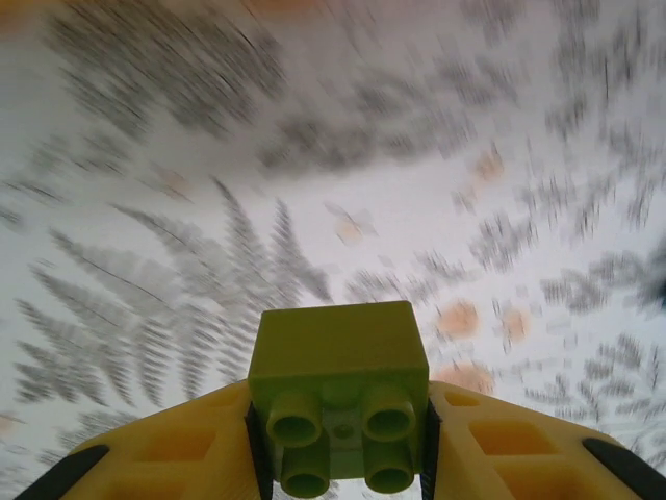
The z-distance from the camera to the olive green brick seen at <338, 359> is 7.6 centimeters.
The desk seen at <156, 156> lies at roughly 16.1 centimeters from the camera.
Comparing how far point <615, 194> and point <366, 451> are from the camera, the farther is point <615, 194>.
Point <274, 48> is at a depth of 15.1 centimeters.
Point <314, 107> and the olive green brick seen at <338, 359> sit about 11.2 centimeters from each other.
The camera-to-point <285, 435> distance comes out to 7.4 centimeters.
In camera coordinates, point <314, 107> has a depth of 15.7 centimeters.
